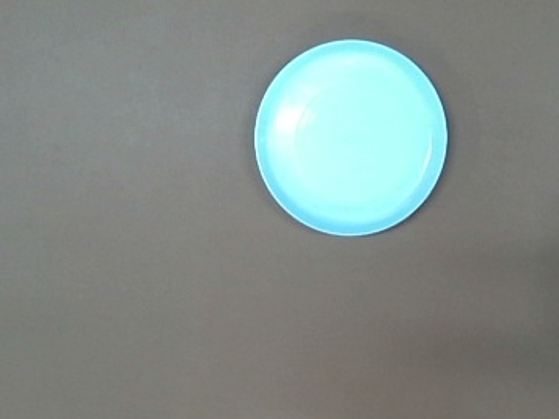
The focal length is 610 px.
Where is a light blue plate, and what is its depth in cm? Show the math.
Location: (352, 127)
Edge pixels: (350, 40), (350, 234)
Size in the image = 234 - 40 = 194 px
True size ≈ 18.5 cm
Depth = focal length * true size / size in the image = 610 * 18.5 / 194 = 58.2 cm
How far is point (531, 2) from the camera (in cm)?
57.2
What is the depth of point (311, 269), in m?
0.628
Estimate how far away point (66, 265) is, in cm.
64.0
